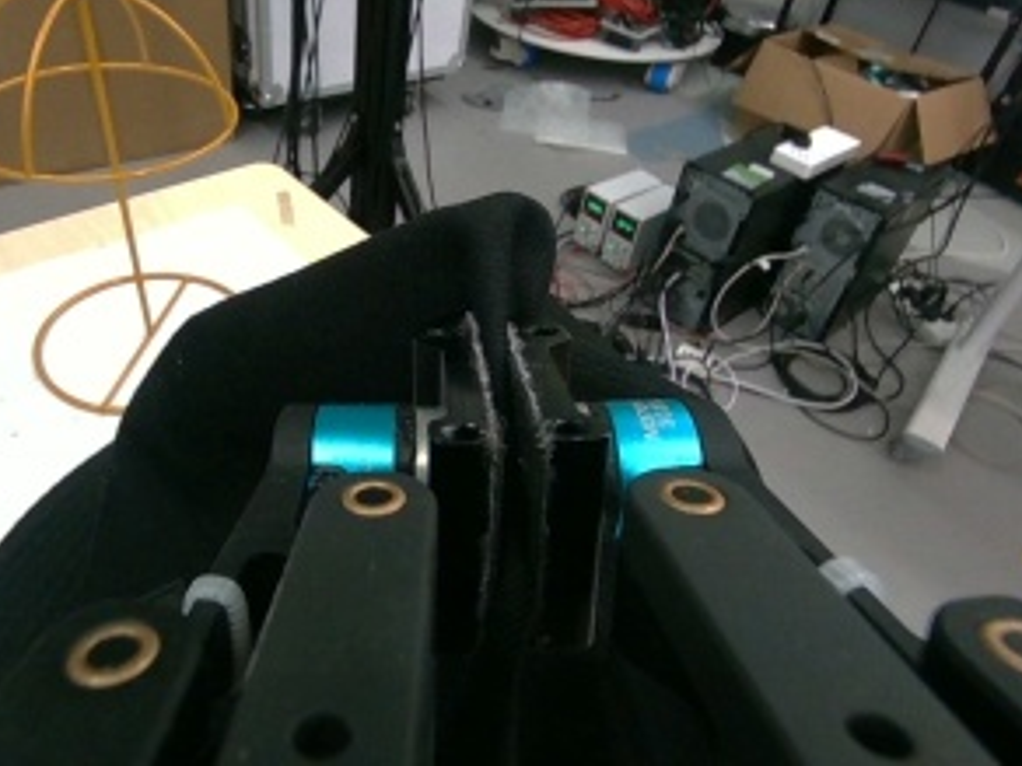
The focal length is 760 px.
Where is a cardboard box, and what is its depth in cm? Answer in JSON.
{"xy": [824, 75], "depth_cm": 227.0}
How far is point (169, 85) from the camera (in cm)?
202.1
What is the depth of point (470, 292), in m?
0.13
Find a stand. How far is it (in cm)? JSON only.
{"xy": [365, 162], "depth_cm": 161.2}
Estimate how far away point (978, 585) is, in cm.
123.8
